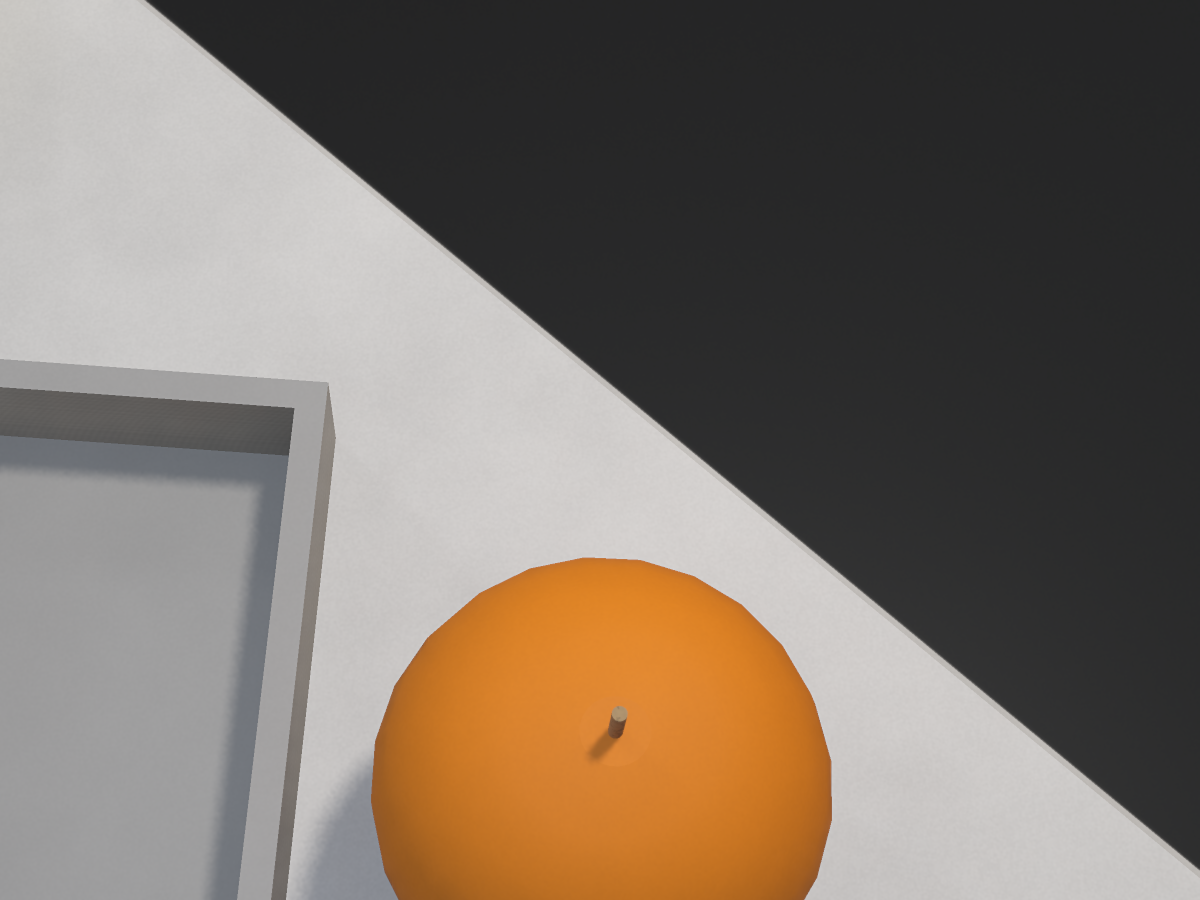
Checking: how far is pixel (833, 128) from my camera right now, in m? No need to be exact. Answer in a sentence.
Pixel (833, 128) sits 1.5 metres from the camera.
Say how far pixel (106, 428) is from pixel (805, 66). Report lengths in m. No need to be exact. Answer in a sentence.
distance from pixel (106, 428) to pixel (805, 66) is roughly 1.1 metres
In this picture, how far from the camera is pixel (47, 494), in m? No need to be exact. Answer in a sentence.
Pixel (47, 494) appears at a camera distance of 0.4 metres.
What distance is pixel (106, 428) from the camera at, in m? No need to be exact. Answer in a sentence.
Measured from the camera, pixel (106, 428) is 0.4 metres away.
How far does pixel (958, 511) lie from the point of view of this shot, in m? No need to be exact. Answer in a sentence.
The depth at pixel (958, 511) is 1.4 metres.
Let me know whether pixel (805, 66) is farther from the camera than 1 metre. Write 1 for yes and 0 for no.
1
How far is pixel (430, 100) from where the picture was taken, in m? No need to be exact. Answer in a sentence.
The distance from the camera to pixel (430, 100) is 1.5 metres.
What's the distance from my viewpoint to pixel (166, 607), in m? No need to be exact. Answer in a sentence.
Pixel (166, 607) has a depth from the camera of 0.4 metres.
